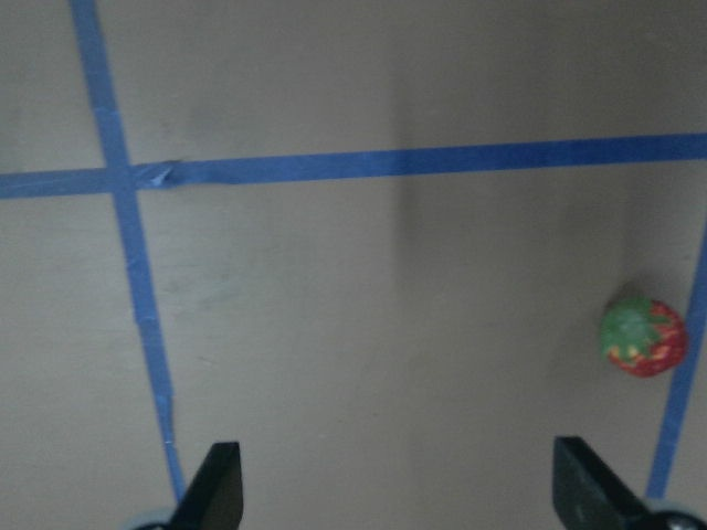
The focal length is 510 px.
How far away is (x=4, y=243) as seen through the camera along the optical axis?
8.37 inches

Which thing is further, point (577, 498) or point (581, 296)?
point (581, 296)

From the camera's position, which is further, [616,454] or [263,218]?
[616,454]

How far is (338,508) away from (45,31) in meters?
0.24

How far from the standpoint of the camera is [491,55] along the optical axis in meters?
0.18

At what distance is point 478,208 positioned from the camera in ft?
0.67

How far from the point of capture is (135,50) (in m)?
0.19

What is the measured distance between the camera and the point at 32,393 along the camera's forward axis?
0.24m

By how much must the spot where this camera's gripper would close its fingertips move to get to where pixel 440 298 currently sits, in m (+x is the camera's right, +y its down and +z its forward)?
(0.024, -0.044, 0.058)

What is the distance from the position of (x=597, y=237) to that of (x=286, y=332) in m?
0.14

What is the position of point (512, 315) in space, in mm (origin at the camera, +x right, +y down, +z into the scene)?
(68, 21, 221)

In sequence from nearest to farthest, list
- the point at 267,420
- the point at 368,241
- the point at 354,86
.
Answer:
the point at 354,86
the point at 368,241
the point at 267,420

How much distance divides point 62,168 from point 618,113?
0.21 m

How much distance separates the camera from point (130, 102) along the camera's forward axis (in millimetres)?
192

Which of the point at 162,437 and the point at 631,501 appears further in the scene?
the point at 162,437

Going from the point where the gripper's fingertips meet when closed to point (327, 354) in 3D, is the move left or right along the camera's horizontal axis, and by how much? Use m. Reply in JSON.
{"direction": "left", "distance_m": 0.024}

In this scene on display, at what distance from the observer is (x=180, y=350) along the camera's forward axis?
22.9 centimetres

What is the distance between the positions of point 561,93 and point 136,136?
16.1 centimetres

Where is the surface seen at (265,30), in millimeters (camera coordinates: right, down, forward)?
(-32, -85, 183)

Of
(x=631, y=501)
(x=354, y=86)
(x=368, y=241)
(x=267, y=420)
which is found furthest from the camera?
(x=267, y=420)

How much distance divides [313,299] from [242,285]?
0.100 ft

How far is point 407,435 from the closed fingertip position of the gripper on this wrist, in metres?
0.09

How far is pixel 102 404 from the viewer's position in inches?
9.43

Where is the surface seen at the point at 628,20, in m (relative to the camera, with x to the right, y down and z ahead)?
(0.096, -0.087, 0.180)

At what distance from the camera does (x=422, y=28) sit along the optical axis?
182 mm

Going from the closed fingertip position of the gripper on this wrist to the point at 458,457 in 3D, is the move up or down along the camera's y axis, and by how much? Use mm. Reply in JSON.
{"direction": "down", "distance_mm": 34}

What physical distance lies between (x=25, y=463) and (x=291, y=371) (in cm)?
14.5
